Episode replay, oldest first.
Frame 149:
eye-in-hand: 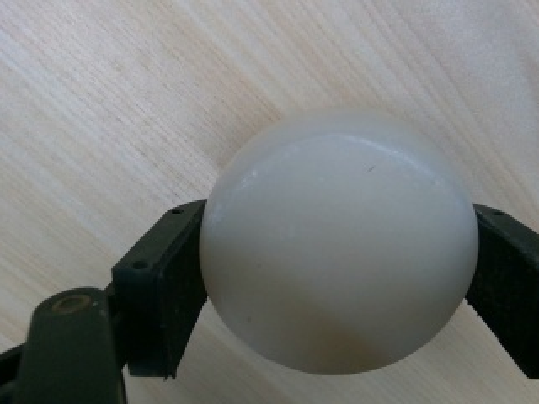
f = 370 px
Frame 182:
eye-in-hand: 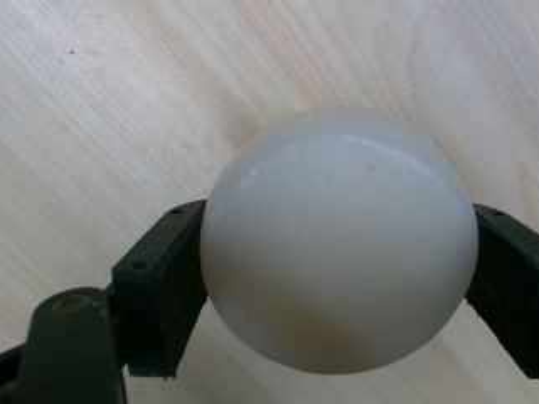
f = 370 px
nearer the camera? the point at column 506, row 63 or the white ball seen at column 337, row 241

white ball seen at column 337, row 241

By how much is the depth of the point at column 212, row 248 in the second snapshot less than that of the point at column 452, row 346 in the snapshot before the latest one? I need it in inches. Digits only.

2.4

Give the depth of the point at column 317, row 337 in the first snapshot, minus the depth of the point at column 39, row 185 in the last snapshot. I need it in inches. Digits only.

-2.8

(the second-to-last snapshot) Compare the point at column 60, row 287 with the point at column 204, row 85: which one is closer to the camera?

point at column 204, row 85

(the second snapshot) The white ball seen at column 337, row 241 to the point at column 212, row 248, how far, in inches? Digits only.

1.1

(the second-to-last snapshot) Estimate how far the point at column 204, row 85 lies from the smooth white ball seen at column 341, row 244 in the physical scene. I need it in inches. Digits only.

3.0

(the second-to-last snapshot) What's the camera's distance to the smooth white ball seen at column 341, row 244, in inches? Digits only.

3.0

